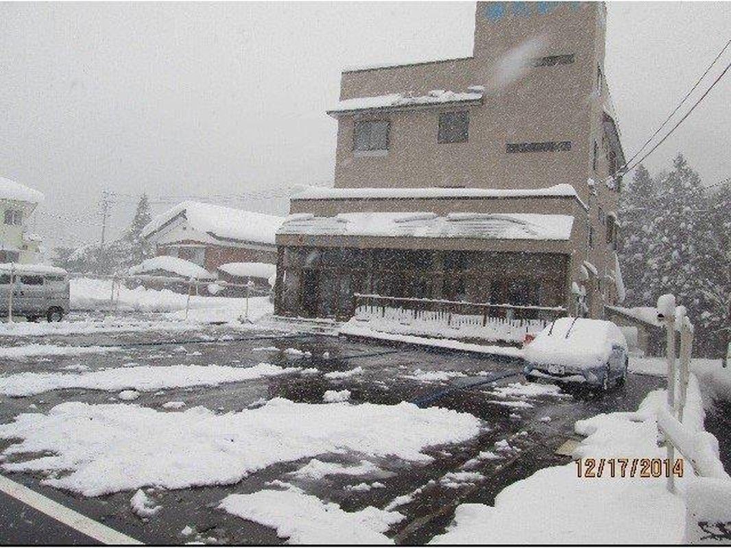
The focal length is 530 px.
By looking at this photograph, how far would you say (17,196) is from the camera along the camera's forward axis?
45.2 m

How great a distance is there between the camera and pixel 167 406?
757 cm

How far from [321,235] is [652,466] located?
19.6 m

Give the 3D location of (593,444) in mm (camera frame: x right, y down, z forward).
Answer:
(2917, 2188, 6816)

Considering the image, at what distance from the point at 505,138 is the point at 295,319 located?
12394 millimetres

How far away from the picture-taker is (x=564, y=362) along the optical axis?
11.6 m

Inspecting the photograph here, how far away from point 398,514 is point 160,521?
1.88 m

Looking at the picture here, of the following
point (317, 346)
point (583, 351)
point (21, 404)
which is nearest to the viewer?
point (21, 404)

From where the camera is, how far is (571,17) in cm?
2298

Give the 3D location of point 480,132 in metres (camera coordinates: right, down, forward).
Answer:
(5.23, -6.45, 24.27)

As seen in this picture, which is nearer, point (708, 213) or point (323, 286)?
point (323, 286)

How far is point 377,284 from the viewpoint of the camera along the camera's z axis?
75.8 feet

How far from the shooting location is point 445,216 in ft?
73.2

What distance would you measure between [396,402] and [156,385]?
4035mm

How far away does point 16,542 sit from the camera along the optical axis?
356cm

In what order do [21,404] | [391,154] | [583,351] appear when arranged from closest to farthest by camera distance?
[21,404] → [583,351] → [391,154]

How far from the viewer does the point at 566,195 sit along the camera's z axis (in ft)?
65.9

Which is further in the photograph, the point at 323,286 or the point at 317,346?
the point at 323,286

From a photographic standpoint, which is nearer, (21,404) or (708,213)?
(21,404)

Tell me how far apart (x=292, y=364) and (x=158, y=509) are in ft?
27.3

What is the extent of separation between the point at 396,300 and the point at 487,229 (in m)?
4.54

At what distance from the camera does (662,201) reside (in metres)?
49.8

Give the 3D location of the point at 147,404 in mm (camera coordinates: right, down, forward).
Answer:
(-3132, 1873, 7641)
